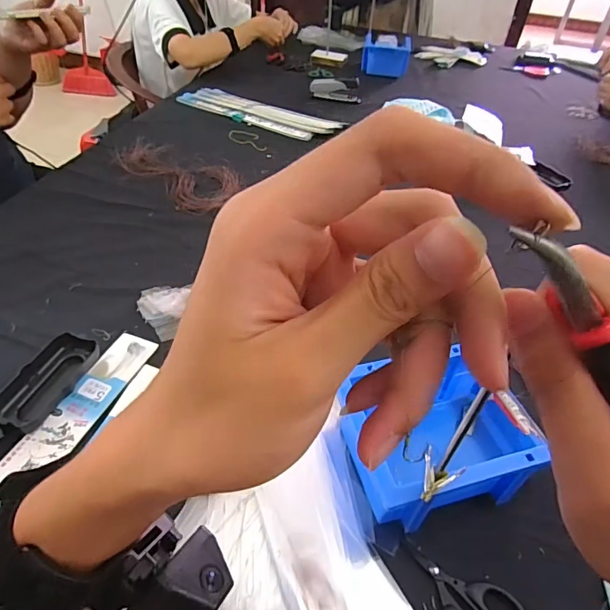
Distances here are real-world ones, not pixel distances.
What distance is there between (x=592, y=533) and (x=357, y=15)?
219.2 cm

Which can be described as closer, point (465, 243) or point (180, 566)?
point (465, 243)

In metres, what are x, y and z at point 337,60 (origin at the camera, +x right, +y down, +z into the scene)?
(0.108, -0.799, 1.453)

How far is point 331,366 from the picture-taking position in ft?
0.413

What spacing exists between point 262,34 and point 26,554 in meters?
1.459

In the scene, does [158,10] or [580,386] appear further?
[158,10]

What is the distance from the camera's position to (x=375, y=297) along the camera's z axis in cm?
12.4

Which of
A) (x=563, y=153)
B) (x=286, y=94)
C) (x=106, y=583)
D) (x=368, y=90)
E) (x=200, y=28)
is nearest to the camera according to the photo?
(x=106, y=583)

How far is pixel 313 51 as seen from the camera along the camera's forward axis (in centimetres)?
147.6

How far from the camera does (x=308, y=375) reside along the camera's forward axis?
0.399ft

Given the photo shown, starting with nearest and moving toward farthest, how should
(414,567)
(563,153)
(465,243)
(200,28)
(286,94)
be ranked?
(465,243) → (414,567) → (563,153) → (286,94) → (200,28)

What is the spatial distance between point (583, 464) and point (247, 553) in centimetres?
30.2

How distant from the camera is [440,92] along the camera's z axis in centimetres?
130.8

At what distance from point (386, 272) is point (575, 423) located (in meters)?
0.072

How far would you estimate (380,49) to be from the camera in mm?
1341

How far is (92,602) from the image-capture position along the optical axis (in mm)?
187

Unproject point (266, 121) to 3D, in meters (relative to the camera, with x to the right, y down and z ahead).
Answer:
(-0.091, -0.430, 1.043)

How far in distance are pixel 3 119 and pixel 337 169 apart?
3.024 ft

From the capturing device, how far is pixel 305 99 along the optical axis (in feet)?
3.864

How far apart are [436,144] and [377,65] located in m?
1.453

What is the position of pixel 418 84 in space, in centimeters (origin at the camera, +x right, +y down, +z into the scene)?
(34.4, -66.9, 135.0)

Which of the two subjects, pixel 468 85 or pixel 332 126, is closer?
pixel 332 126

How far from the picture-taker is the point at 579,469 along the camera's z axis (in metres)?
0.132
